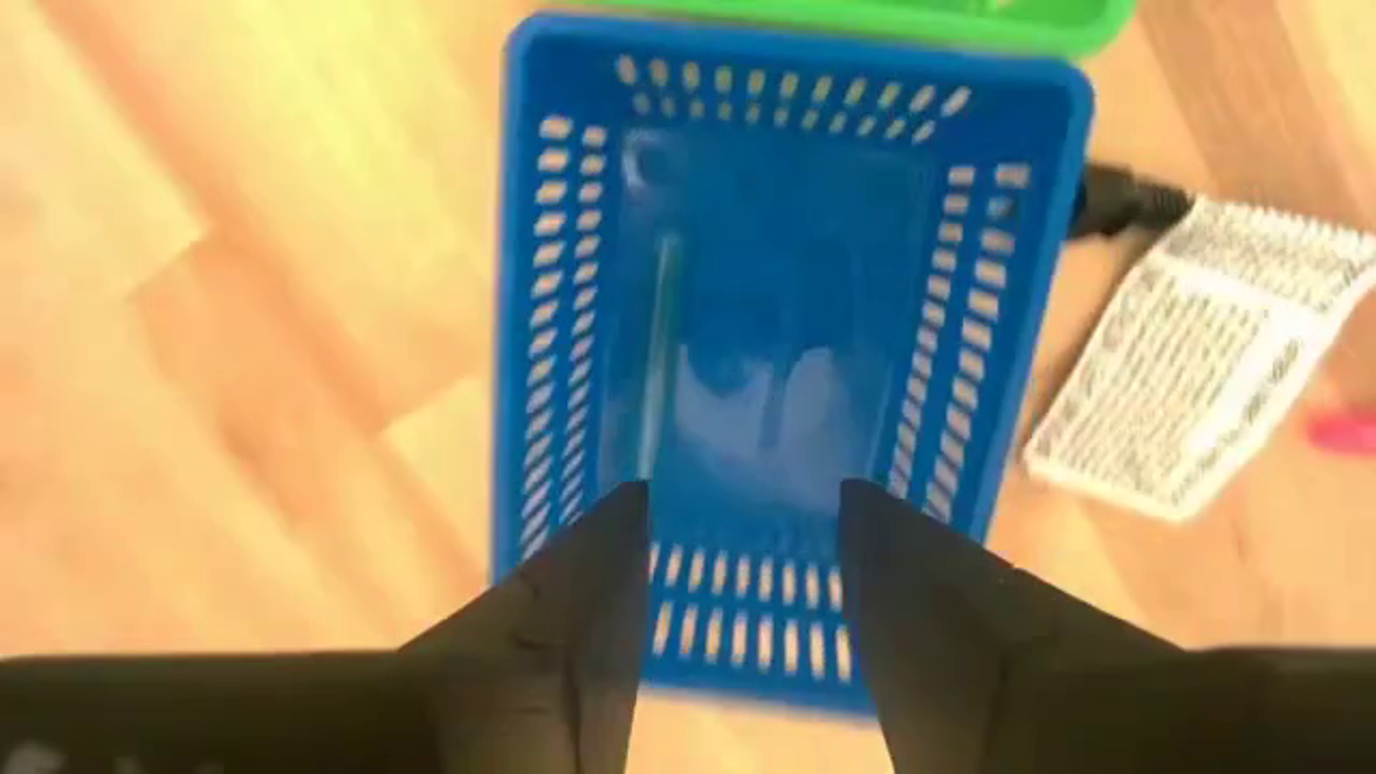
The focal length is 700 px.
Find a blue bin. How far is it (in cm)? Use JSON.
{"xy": [785, 347], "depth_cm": 20.5}
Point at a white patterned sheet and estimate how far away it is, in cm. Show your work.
Position in the image: (1194, 355)
Edges: (1099, 498), (1296, 216)
Apparent size = √((1296 - 1099)² + (498 - 216)²) = 344 px
Real size ≈ 8.9 cm
Depth = focal length × real size / apparent size = 700 × 8.9 / 344 = 18.1 cm
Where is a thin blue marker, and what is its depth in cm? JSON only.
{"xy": [656, 355], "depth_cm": 20.9}
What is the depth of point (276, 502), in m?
0.239
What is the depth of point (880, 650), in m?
0.086
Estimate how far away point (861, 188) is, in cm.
19.0
